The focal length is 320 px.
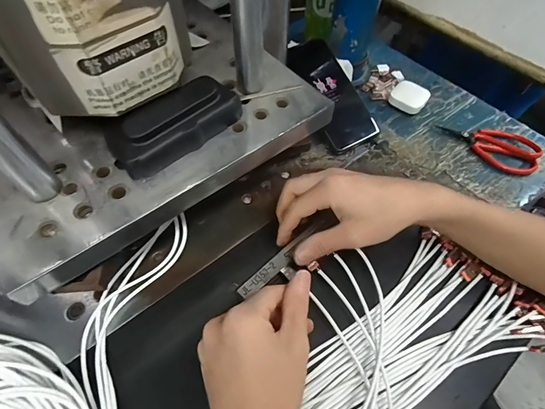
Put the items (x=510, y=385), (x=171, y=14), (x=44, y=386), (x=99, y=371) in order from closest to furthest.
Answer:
(x=171, y=14) < (x=44, y=386) < (x=99, y=371) < (x=510, y=385)

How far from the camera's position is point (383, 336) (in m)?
0.286

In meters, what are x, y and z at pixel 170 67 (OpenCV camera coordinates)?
(-0.075, -0.101, 0.236)

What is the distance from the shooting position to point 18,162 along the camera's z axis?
20.6cm

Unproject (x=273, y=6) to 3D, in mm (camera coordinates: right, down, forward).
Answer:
(2, -203, 330)

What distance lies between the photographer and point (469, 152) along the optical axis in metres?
0.427

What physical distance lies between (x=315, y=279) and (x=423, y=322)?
0.355 ft

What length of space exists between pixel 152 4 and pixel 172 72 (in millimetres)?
50

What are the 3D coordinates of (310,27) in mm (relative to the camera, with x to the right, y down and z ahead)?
(64, -296, 538)

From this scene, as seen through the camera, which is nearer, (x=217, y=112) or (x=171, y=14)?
(x=171, y=14)

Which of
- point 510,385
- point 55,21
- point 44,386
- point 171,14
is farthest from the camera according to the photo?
point 510,385

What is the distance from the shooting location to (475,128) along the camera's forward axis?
0.444 metres

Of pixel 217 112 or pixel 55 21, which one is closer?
pixel 55 21

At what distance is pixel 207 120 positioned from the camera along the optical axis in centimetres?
25.7

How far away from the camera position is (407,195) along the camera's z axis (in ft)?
0.939

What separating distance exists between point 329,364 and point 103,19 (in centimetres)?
30.8

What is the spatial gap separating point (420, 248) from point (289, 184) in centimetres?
16.0

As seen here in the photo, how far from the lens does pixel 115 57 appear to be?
0.671ft

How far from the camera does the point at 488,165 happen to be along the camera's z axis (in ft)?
1.373

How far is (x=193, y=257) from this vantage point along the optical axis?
34.6 centimetres

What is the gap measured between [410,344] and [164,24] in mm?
328

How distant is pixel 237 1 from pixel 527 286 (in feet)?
1.210

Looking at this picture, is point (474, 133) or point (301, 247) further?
point (474, 133)
